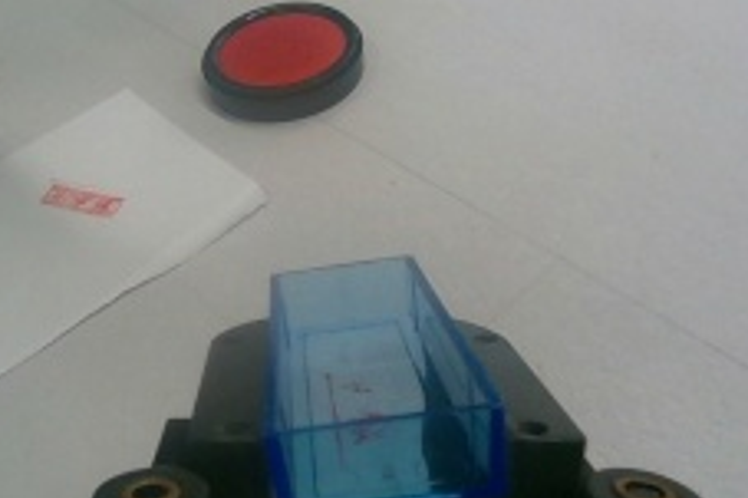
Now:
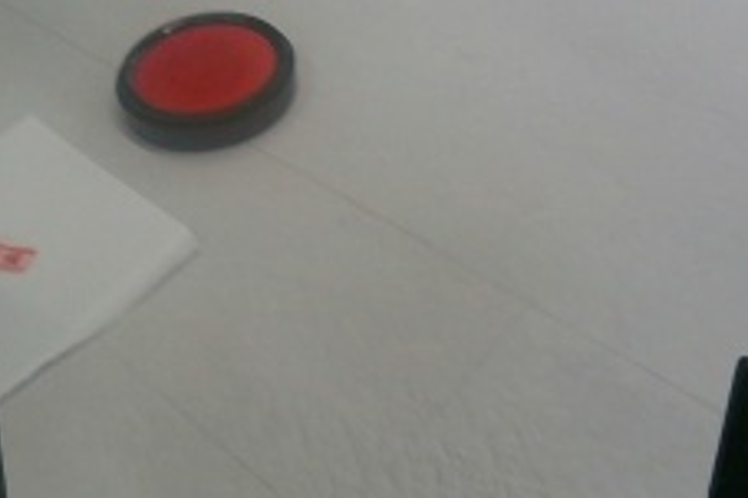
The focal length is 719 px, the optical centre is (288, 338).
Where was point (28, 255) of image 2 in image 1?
[116, 203]
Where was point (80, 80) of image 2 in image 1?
[171, 60]
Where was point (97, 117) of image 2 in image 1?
[183, 91]
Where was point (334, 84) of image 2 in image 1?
[397, 67]
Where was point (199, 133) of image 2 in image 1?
[272, 104]
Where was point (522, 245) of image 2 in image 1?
[558, 209]
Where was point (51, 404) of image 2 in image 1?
[128, 323]
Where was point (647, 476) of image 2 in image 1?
[654, 408]
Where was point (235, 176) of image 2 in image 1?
[302, 143]
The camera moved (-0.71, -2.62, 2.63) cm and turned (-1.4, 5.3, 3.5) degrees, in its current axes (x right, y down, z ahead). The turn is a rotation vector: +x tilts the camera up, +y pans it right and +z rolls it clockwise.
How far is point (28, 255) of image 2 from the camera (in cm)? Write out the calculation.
Same point in image 1: (116, 203)
Lens distortion: small
Without the rotation = (116, 203) rotated by (1.4, -5.3, -3.5) degrees = (34, 194)
Parallax in y = 194 - 255 = -61 px
Pixels from centre = 194 - 338 = -144 px
Depth = (focal length * move down - pixels from centre * move ahead) / parallax = (719 * (-2.62) - (-144) * 2.63) / (-61) = (-1883.78 - (-378.72)) / (-61) = -1505.06 / (-61) = 24.7 cm
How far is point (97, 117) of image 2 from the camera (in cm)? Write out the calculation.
Same point in image 1: (183, 91)
Lens distortion: small
Without the rotation = (183, 91) rotated by (1.4, -5.3, -3.5) degrees = (97, 75)
Parallax in y = 75 - 117 = -42 px
Pixels from centre = 75 - 338 = -263 px
Depth = (focal length * move down - pixels from centre * move ahead) / parallax = (719 * (-2.62) - (-263) * 2.63) / (-42) = (-1883.78 - (-691.69)) / (-42) = -1192.09 / (-42) = 28.4 cm
